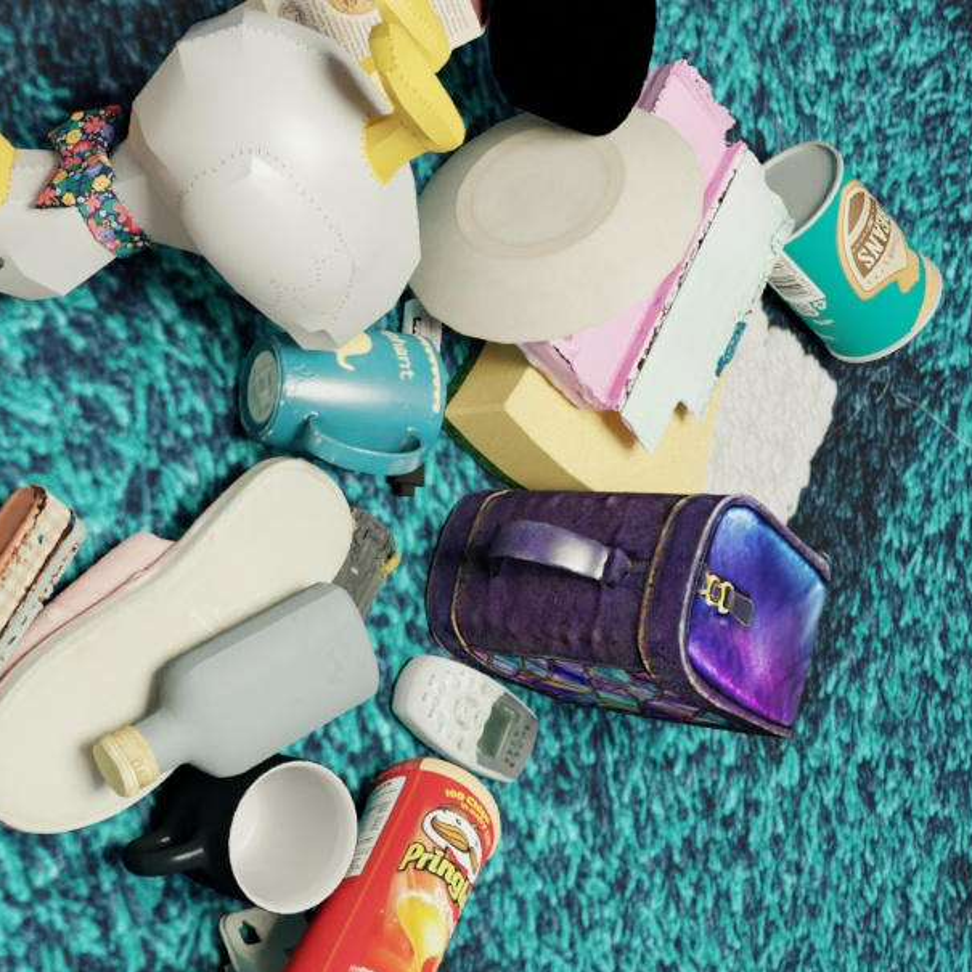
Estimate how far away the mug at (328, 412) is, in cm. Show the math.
Endpoints: (237, 402), (445, 402)
True size ~ 12.3 cm
Size in the image = 445 - 237 = 208 px
Focal length ~ 1470 px
Distance = focal length * true size / size in the image = 1470 * 12.3 / 208 = 86.9 cm
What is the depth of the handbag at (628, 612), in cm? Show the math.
Endpoints: (432, 557), (818, 628)
True size ~ 25.0 cm
Size in the image = sqrt((818 - 432)**2 + (628 - 557)**2) = 392 px
Distance = focal length * true size / size in the image = 1470 * 25.0 / 392 = 93.8 cm
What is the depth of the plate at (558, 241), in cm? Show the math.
Endpoints: (418, 219), (701, 219)
True size ~ 17.3 cm
Size in the image = 701 - 418 = 283 px
Distance = focal length * true size / size in the image = 1470 * 17.3 / 283 = 89.9 cm
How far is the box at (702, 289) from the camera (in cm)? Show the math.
Endpoints: (722, 106), (578, 407)
True size ~ 21.7 cm
Size in the image = sqrt((722 - 578)**2 + (407 - 106)**2) = 334 px
Distance = focal length * true size / size in the image = 1470 * 21.7 / 334 = 95.5 cm
